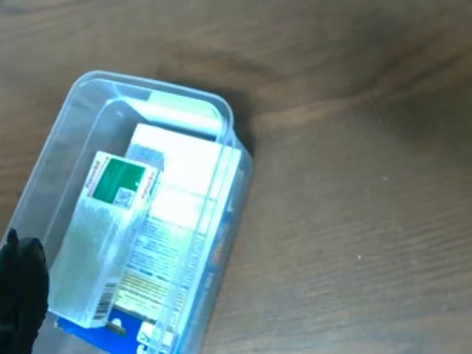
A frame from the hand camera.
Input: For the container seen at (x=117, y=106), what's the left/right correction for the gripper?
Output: 13.9 cm to the left
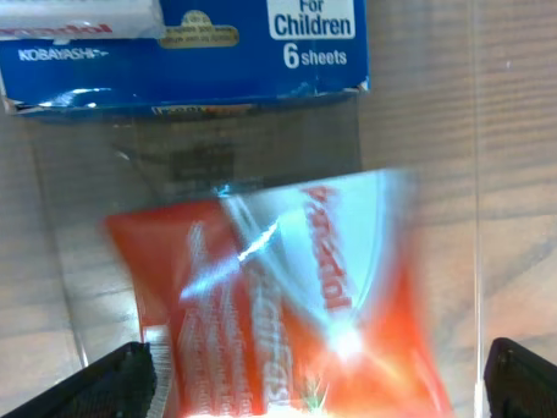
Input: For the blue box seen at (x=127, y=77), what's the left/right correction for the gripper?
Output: 4.8 cm to the left
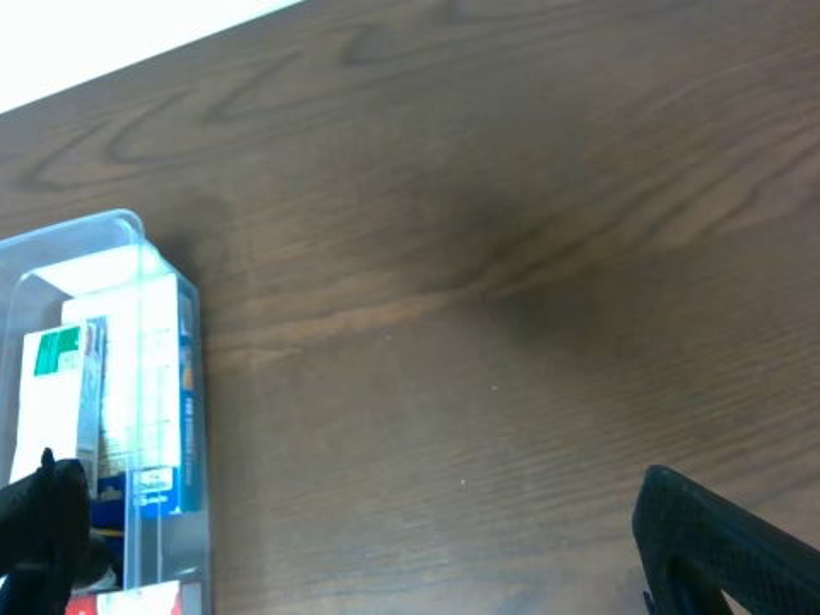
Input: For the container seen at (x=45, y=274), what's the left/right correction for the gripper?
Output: 23.4 cm to the left
